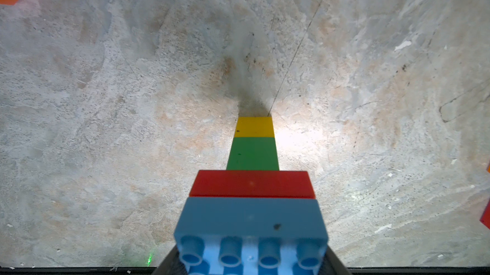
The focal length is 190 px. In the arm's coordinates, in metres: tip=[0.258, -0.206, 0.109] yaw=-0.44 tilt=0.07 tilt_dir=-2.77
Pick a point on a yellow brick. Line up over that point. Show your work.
Yellow brick: pixel (252, 126)
Where the gripper would land: (251, 249)
Gap right in the picture ≈ -0.003 m
Gap up in the picture ≈ 0.024 m
Picture right, in the arm's axes = (cos(yaw), sin(yaw)) = (cos(-0.44), sin(-0.44)) = (0.905, -0.426)
Picture up, in the arm's axes = (-sin(yaw), cos(yaw)) = (0.426, 0.905)
Move = gap right × picture right + gap up × picture up = -0.003 × (0.905, -0.426) + 0.024 × (0.426, 0.905) = (0.008, 0.023) m
Target = tip + move = (0.258, -0.206) + (0.008, 0.023) = (0.266, -0.183) m
Distance to move = √(0.008² + 0.023²) = 0.024 m
Already lined up (within 0.02 m)? 0.024 ≥ 0.02, so no
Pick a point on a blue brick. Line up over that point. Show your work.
Blue brick: pixel (227, 230)
Where the gripper would land: (251, 249)
Gap right in the picture ≈ -0.009 m
Gap up in the picture ≈ 0.024 m
Picture right, in the arm's axes = (cos(yaw), sin(yaw)) = (cos(-0.44), sin(-0.44)) = (0.905, -0.426)
Picture up, in the arm's axes = (-sin(yaw), cos(yaw)) = (0.426, 0.905)
Move = gap right × picture right + gap up × picture up = -0.009 × (0.905, -0.426) + 0.024 × (0.426, 0.905) = (0.002, 0.026) m
Target = tip + move = (0.258, -0.206) + (0.002, 0.026) = (0.260, -0.180) m
Distance to move = √(0.002² + 0.026²) = 0.026 m
Already lined up (within 0.02 m)? 0.026 ≥ 0.02, so no
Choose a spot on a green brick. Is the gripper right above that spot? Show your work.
Green brick: pixel (253, 151)
Where the gripper would land: (251, 249)
Gap right in the picture ≈ -0.001 m
Gap up in the picture ≈ 0.022 m
Picture right, in the arm's axes = (cos(yaw), sin(yaw)) = (cos(-0.44), sin(-0.44)) = (0.905, -0.426)
Picture up, in the arm's axes = (-sin(yaw), cos(yaw)) = (0.426, 0.905)
Move = gap right × picture right + gap up × picture up = -0.001 × (0.905, -0.426) + 0.022 × (0.426, 0.905) = (0.008, 0.020) m
Target = tip + move = (0.258, -0.206) + (0.008, 0.020) = (0.266, -0.186) m
Distance to move = √(0.008² + 0.020²) = 0.022 m
Lined up (within 0.02 m)? 0.022 ≥ 0.02, so no
